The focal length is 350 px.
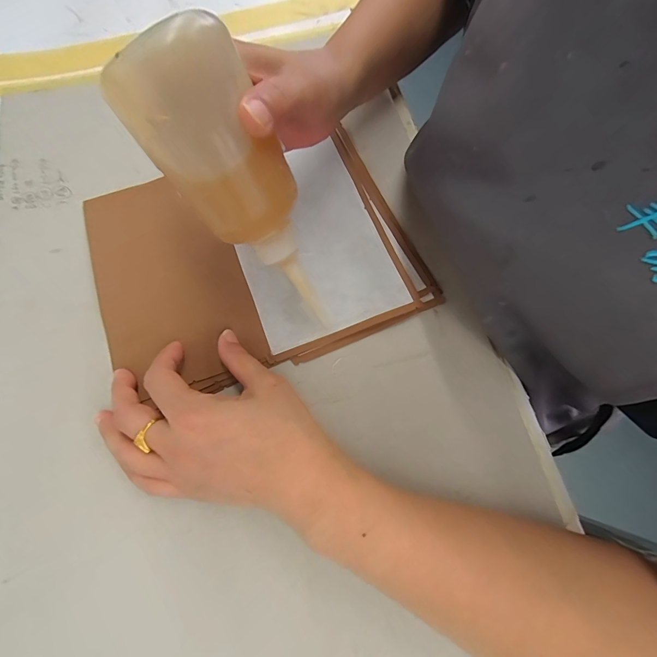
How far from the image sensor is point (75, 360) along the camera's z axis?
0.840 ft

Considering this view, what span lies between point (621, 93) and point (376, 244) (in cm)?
16.1

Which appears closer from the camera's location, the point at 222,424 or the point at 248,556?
the point at 222,424

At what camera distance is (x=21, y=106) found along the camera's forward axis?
33.8cm

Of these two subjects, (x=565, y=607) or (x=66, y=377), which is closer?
(x=565, y=607)

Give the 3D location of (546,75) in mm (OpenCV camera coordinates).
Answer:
(100, -116, 161)

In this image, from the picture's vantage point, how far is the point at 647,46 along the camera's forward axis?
0.14m

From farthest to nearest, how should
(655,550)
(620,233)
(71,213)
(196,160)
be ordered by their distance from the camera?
(655,550) > (71,213) > (196,160) > (620,233)

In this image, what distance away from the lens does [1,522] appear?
21.9 cm

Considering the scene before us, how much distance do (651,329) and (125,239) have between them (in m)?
0.33

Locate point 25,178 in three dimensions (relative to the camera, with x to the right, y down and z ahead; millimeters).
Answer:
(-266, -132, 309)

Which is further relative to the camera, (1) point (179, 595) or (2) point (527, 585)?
(1) point (179, 595)

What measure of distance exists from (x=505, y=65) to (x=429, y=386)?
18.6cm

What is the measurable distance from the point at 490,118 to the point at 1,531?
37.1 centimetres

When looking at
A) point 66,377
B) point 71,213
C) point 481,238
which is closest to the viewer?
point 481,238

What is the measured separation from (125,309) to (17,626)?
0.20m

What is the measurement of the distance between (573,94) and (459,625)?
251 millimetres

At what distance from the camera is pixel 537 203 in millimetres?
168

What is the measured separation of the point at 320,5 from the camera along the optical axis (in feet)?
1.25

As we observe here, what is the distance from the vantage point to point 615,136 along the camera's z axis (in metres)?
0.15

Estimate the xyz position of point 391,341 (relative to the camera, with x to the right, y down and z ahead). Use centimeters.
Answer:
(4.6, 1.0, 25.7)

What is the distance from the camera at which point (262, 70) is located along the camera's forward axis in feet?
0.64

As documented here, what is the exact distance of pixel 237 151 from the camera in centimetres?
16.6
